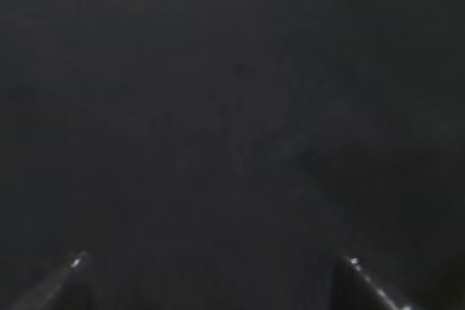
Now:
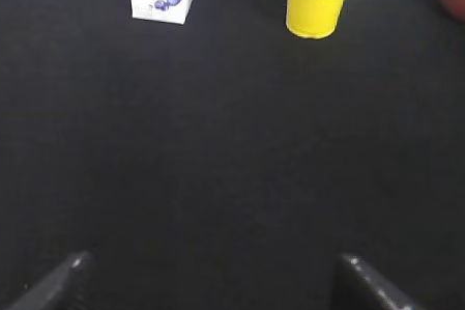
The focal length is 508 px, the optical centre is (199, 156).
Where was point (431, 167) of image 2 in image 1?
[274, 42]
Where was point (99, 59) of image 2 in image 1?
out of view
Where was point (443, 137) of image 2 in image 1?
[280, 10]
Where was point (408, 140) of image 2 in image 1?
[250, 20]
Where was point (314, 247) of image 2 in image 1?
[183, 145]
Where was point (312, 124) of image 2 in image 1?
[156, 25]
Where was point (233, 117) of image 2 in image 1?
[74, 34]
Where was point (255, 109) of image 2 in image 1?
[95, 21]
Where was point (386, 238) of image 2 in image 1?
[247, 119]
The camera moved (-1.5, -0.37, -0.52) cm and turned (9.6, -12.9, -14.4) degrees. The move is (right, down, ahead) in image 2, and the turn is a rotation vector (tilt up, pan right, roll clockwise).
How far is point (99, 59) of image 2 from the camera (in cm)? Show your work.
In image 1: out of view, so can't triangulate
Estimated depth ~ 45.2 cm
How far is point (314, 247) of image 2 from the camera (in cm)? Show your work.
In image 1: (183, 145)
Lens distortion: small
Corrected for the turn = (183, 145) rotated by (-9.6, 12.9, 14.4) degrees = (291, 242)
Disparity in x = 291 - 314 = -23 px
Pixels from centre = 291 - 199 = 92 px
Depth = (focal length * move right - pixels from centre * move ahead) / disparity = (508 * (-1.5) - 92 * (-0.52)) / (-23) = (-762 - (-47.84)) / (-23) = -714.16 / (-23) = 31.1 cm
